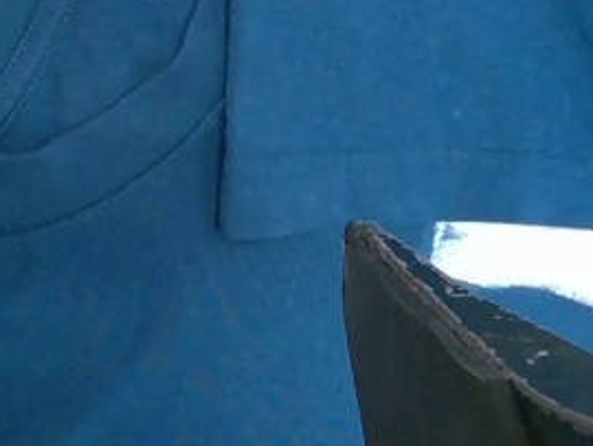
viewer distance to the spot at (561, 242) - 35 centimetres.
the spot at (499, 271) to the spot at (403, 392) depth separation - 22 centimetres.
Euclidean the spot at (301, 205)–the spot at (508, 67) - 10 centimetres.
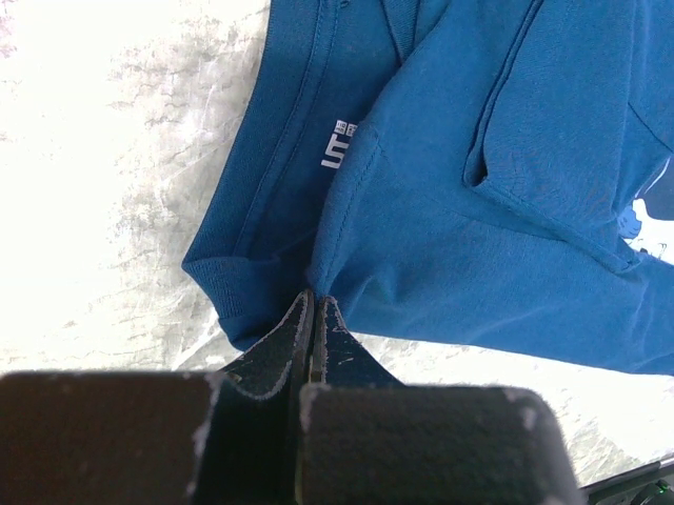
viewer distance to the spot at (156, 355) - 19 centimetres.
the spot at (404, 107) to the spot at (70, 99) depth separation - 3 centimetres.
Euclidean the spot at (565, 365)–the spot at (70, 99) - 36 centimetres.
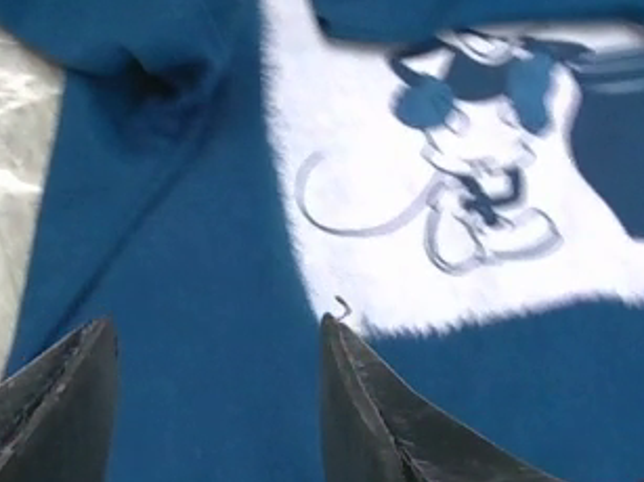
viewer distance to the spot at (227, 403) - 29 centimetres.
Euclidean the spot at (129, 355)–the spot at (491, 355) - 13 centimetres.
